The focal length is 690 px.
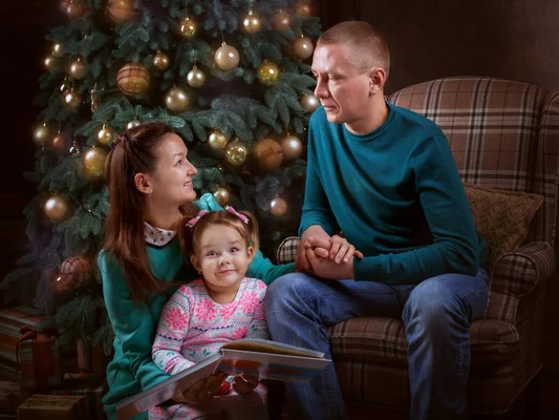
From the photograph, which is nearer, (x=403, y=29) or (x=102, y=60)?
(x=102, y=60)

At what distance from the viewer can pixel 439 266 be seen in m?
1.88

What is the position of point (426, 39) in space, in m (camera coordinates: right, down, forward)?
(0.69, -0.80, 3.23)

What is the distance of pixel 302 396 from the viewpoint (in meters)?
1.88

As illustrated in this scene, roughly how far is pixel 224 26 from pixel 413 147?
3.29 feet

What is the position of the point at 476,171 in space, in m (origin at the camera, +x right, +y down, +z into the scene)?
(0.72, -0.14, 2.50)

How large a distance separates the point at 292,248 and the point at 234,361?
34.9 inches

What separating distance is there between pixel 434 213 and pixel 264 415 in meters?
0.70

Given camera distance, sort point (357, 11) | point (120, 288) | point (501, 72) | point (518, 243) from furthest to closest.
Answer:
point (357, 11), point (501, 72), point (518, 243), point (120, 288)

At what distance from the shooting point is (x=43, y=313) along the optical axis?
2.97 m

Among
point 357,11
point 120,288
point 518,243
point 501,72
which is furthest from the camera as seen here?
point 357,11

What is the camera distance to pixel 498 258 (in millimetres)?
2116

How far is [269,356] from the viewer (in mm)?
1521

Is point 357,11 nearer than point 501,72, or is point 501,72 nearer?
point 501,72

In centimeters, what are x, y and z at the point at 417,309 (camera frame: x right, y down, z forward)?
(37, 26, 183)

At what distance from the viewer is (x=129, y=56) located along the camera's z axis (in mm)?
2488

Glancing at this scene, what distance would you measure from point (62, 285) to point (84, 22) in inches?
39.1

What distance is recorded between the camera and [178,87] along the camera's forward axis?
257cm

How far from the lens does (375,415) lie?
2.29 metres

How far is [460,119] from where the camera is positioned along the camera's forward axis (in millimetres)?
2571

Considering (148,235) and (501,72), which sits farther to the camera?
(501,72)

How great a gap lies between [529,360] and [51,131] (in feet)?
6.51

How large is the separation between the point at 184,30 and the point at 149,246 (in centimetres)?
95
